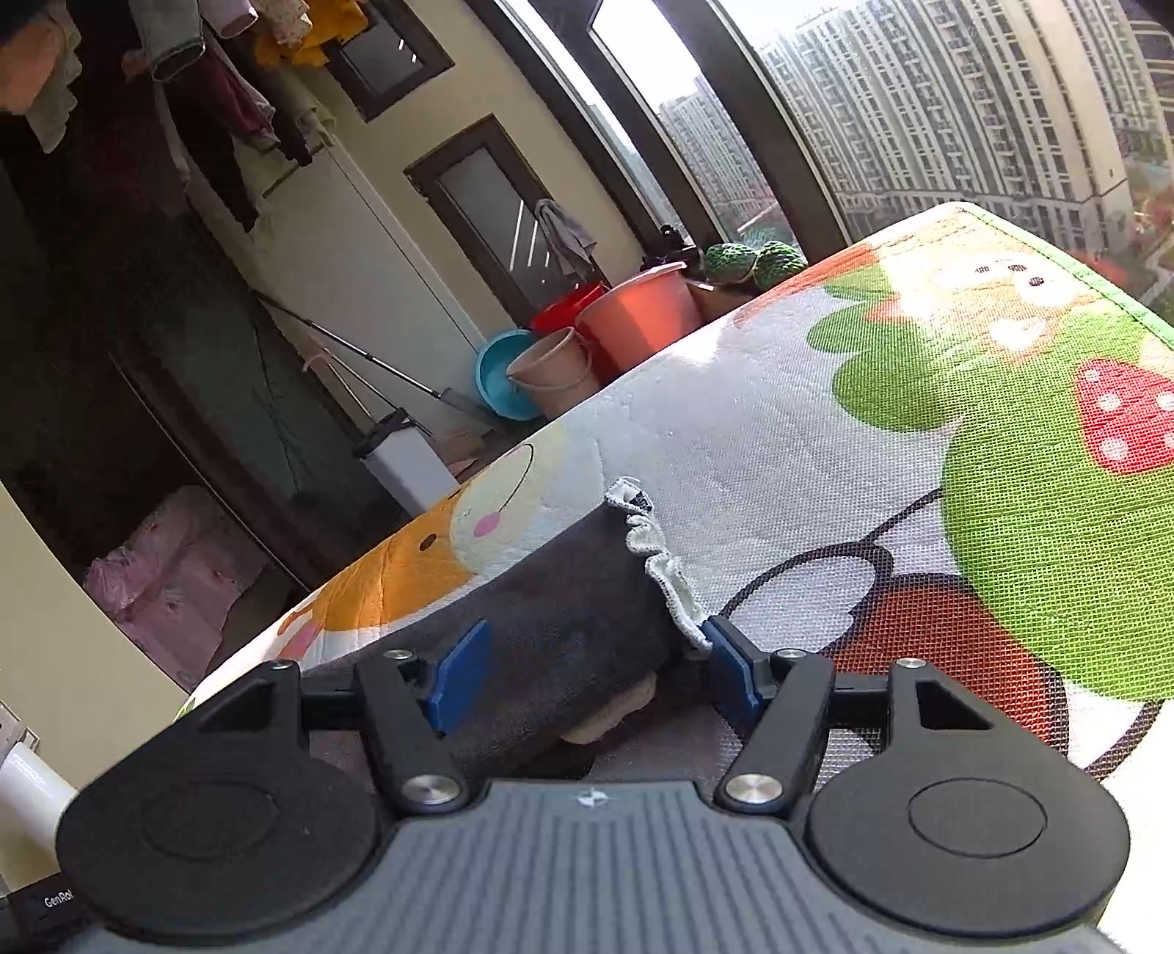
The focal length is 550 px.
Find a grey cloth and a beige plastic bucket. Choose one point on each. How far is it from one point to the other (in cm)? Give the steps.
Grey cloth: pixel (569, 240), depth: about 198.2 cm
Beige plastic bucket: pixel (552, 369), depth: about 175.8 cm
Gap across the image: about 59.1 cm
Depth gap = 198.2 - 175.8 = 22.4 cm
Straight-line distance = sqrt(gap across the image^2 + depth gap^2) = sqrt(59.1^2 + 22.4^2) = 63.2 cm
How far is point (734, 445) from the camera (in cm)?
21.4
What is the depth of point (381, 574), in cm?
32.9
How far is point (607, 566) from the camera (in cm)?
15.0
